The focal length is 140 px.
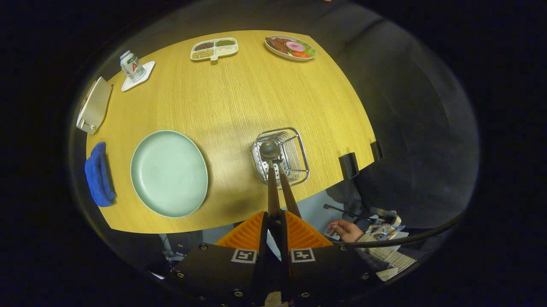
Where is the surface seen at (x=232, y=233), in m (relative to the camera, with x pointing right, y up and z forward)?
(-0.034, -0.067, 0.092)

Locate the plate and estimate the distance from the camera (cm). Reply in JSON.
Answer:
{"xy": [169, 173], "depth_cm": 23.9}

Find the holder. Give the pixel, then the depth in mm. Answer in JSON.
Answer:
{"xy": [294, 153], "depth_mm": 333}

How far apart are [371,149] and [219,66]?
2.005 feet

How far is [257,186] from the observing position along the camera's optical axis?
0.981ft

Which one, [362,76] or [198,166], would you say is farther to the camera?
[362,76]

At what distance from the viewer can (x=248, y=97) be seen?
1.049 ft

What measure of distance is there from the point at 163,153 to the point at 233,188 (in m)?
0.189

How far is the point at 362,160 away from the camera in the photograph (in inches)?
16.27

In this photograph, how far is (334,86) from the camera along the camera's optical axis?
0.419 m

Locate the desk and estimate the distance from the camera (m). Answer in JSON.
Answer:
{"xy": [239, 98], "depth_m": 0.313}

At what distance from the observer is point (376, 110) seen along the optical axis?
439 mm

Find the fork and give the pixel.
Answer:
(285, 188)

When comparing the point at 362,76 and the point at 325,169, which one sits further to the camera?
the point at 362,76

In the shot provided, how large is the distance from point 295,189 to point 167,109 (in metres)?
0.402

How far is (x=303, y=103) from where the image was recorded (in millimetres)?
364

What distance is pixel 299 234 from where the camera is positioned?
9.4 centimetres

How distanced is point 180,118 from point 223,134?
0.125 meters

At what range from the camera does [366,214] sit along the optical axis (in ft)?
2.670

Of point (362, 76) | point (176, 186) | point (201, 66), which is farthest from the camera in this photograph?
point (362, 76)

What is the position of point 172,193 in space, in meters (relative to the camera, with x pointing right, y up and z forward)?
(-0.227, -0.086, 0.236)
